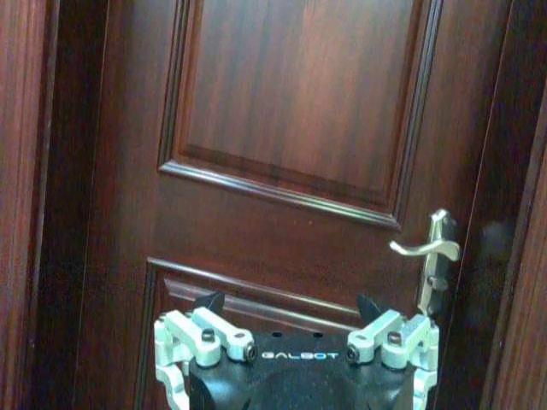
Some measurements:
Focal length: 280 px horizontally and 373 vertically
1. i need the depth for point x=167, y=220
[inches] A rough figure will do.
about 20 inches
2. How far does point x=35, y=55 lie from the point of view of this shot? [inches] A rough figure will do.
about 15 inches
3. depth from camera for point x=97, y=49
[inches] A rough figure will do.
about 18 inches
